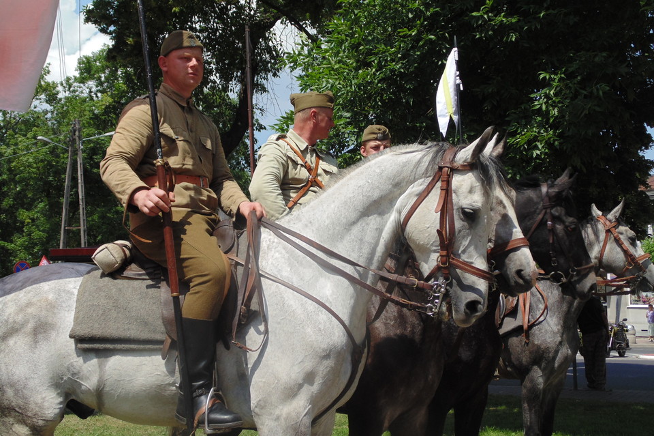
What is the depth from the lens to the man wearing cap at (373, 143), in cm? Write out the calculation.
Opposite edges: (372, 124), (372, 154)
Actual size across the line of sight ~ 30.3 cm
Size in pixels = 154 - 124 = 30 px
Focal length ~ 620 px
Depth = focal length * actual size / size in pixels = 620 * 30.3 / 30 = 626.2 cm
